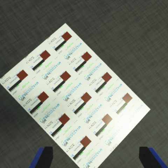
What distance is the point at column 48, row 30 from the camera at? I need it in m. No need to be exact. about 0.33 m
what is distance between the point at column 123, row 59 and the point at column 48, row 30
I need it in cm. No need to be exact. about 20 cm
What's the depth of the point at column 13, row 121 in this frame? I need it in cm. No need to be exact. about 30 cm
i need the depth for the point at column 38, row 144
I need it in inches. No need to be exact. about 12 in
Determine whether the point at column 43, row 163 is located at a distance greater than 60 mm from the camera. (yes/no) yes
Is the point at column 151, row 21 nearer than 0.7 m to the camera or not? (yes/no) yes
